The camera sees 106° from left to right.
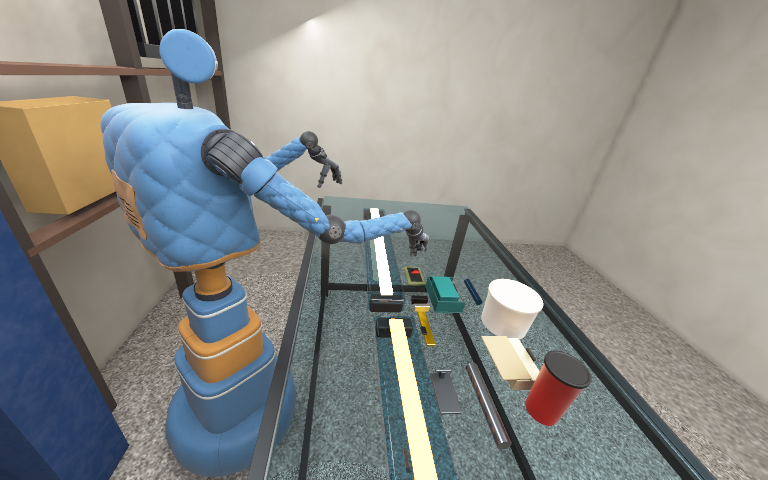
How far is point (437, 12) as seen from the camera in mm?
2455

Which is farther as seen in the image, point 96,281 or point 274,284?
point 274,284

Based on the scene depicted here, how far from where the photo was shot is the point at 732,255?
2.17m

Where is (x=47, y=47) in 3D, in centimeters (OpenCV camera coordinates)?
(-144.6, -82.7, 125.9)

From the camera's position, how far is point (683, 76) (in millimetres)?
2549

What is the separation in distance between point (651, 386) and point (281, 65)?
371.1 centimetres

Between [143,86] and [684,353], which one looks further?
[684,353]

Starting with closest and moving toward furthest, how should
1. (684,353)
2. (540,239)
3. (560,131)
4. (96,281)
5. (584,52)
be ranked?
(96,281)
(684,353)
(584,52)
(560,131)
(540,239)

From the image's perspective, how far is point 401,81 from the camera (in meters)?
2.68

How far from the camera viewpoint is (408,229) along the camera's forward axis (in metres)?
1.06

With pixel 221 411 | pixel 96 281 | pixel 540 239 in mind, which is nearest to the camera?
pixel 221 411

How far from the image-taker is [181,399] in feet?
4.45

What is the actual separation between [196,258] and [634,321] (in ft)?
10.90

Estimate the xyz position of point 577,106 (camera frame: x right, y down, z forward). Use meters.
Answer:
(1.947, -1.343, 2.948)

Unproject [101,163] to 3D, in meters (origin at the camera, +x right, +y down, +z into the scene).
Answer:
(-1.232, -0.334, 1.278)

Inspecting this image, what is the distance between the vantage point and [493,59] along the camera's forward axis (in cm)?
266.7

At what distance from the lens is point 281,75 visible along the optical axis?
2558 mm

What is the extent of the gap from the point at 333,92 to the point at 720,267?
11.239 feet

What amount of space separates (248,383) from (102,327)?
1080mm

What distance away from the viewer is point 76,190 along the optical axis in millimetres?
1165

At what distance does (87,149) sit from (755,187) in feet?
12.91

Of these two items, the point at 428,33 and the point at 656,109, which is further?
the point at 656,109

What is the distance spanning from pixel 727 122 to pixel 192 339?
3761 mm
